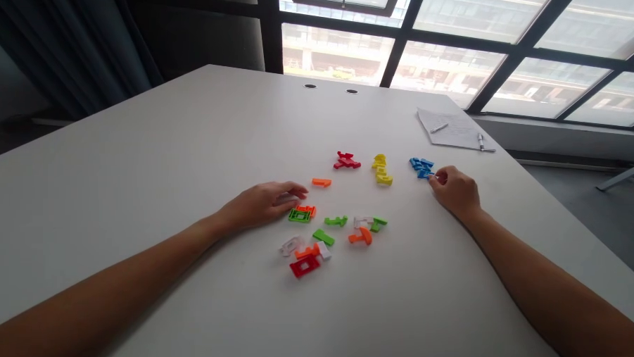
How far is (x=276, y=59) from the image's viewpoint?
1474mm

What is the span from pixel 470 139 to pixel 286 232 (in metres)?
0.711

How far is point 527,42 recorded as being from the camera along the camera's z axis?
120.0cm

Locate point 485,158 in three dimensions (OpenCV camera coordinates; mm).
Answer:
(524, -79, 621)

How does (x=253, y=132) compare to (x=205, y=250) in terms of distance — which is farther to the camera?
(x=253, y=132)

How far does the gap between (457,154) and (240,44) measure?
174.2cm

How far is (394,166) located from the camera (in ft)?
1.852

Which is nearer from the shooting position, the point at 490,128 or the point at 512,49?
the point at 512,49

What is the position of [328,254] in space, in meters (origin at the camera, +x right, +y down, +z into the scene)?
(0.021, 0.153, 0.362)

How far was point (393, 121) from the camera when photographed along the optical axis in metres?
0.753

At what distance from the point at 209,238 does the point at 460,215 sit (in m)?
0.428

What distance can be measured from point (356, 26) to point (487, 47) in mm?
910

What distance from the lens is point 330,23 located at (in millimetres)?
1174

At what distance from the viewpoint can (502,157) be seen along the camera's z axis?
62.4 cm

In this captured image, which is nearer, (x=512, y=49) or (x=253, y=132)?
(x=253, y=132)

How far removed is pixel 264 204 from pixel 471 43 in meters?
1.814

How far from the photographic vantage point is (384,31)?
3.837 ft

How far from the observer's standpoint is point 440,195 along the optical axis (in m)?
0.450

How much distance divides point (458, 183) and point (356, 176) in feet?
0.716

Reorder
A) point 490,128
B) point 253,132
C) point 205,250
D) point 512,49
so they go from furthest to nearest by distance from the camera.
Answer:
point 490,128
point 512,49
point 253,132
point 205,250

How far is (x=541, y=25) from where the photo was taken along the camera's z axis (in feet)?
3.629

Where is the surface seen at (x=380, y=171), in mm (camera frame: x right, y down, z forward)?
(156, -24, 522)

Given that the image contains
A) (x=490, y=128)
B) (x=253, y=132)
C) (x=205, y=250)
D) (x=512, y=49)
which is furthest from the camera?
(x=490, y=128)
